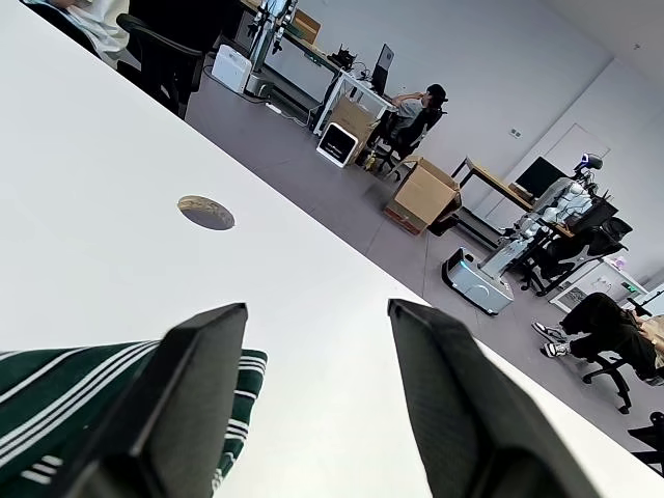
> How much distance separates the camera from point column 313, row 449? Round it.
About 20 centimeters.
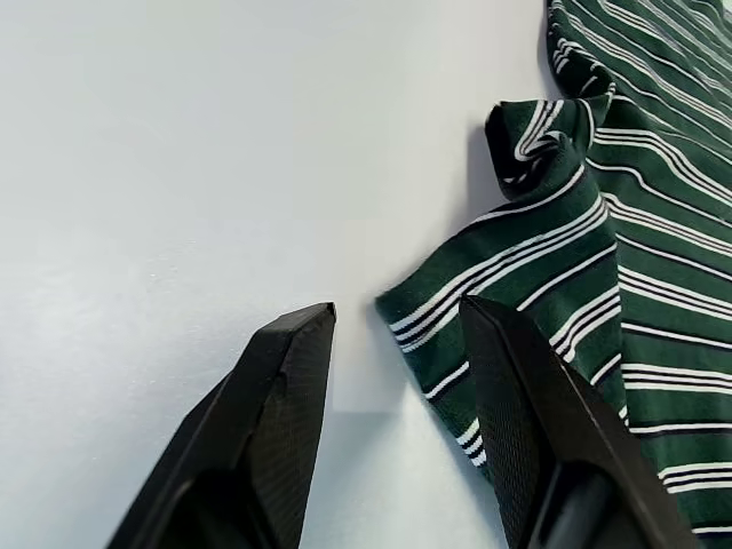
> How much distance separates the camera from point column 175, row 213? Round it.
About 11 centimeters.
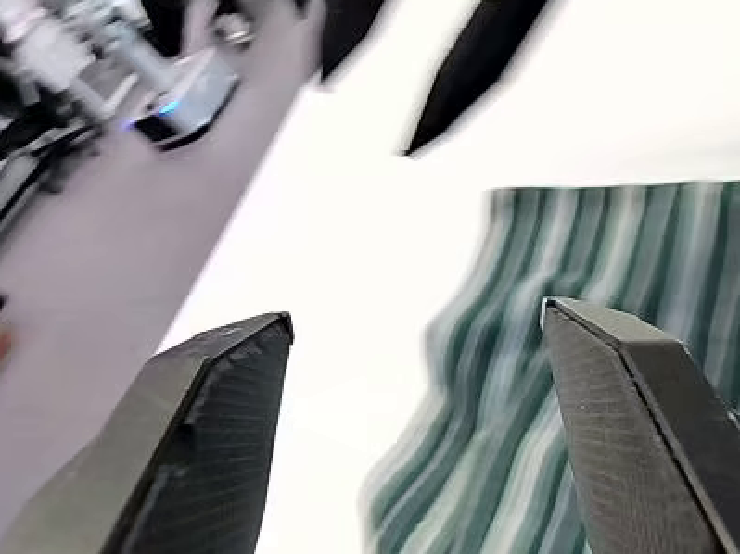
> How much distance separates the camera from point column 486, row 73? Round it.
About 19 centimeters.
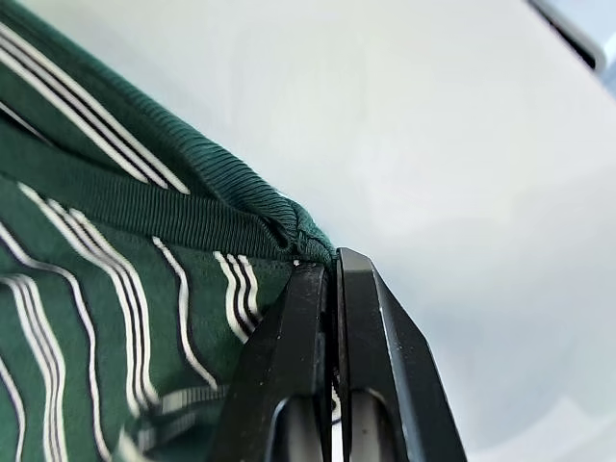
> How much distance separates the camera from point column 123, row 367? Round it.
About 11 centimeters.
